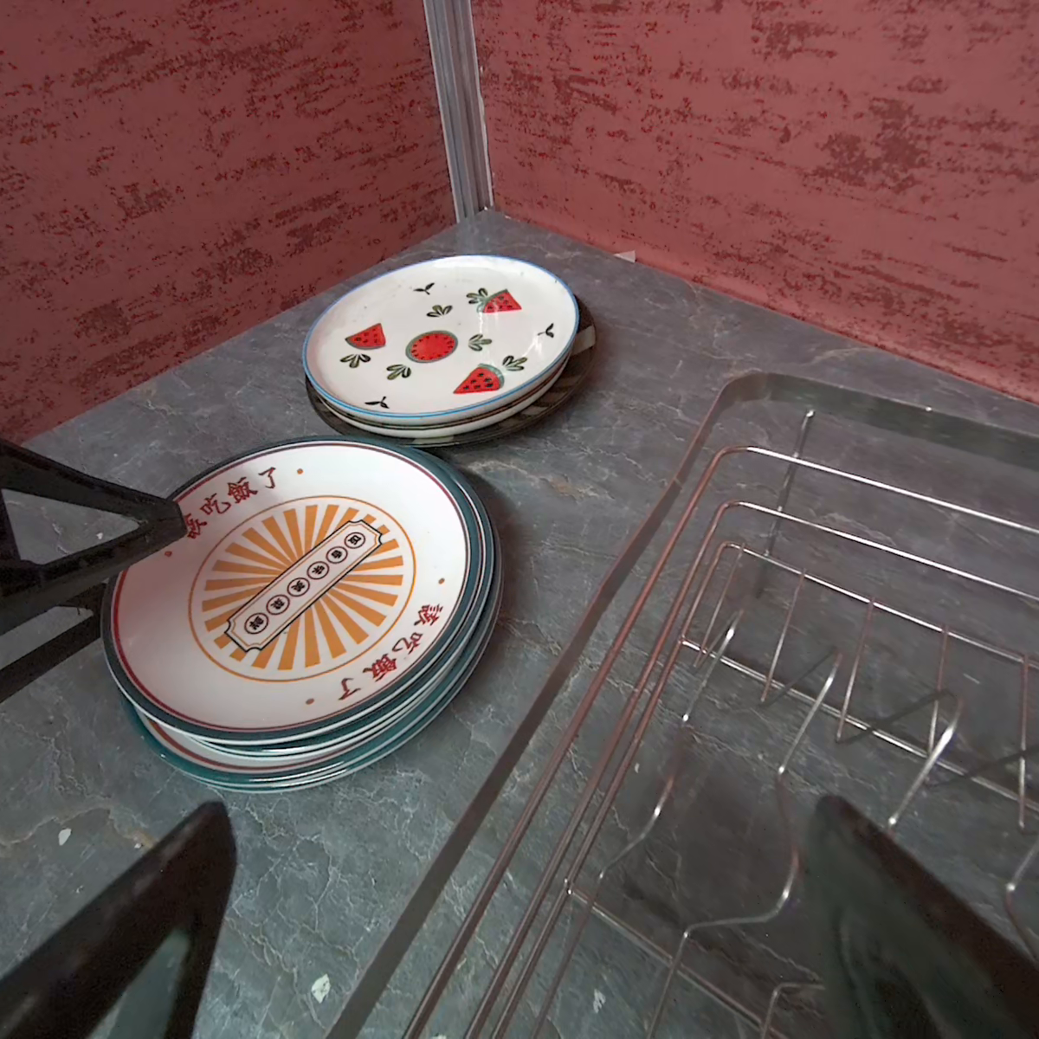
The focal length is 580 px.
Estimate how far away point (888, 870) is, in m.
0.076
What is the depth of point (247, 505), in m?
0.335
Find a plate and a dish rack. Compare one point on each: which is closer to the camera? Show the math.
Plate: at (442, 340), depth ≈ 44.8 cm
Dish rack: at (1013, 636), depth ≈ 28.0 cm
Compare the depths: 28.0 < 44.8
Closer to the camera: dish rack
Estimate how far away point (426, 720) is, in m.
0.262
